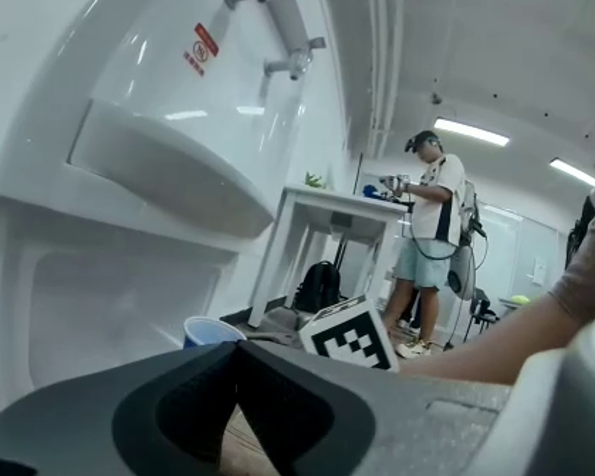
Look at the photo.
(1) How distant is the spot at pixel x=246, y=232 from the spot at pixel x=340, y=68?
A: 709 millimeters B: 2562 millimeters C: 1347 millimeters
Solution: B
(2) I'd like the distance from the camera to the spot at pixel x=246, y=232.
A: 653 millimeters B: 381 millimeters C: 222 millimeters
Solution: C
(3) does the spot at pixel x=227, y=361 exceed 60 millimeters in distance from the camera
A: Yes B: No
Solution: A
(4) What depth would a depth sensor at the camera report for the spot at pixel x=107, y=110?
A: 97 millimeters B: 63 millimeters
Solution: B
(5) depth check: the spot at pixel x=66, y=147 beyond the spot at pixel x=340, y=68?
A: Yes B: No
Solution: B
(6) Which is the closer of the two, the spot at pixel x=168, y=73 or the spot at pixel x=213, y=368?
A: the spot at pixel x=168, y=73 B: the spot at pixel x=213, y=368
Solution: B
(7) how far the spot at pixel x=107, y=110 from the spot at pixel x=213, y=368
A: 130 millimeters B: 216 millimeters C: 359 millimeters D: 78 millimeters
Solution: A
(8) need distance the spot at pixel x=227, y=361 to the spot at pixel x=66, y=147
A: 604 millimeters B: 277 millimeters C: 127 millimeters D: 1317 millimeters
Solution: C
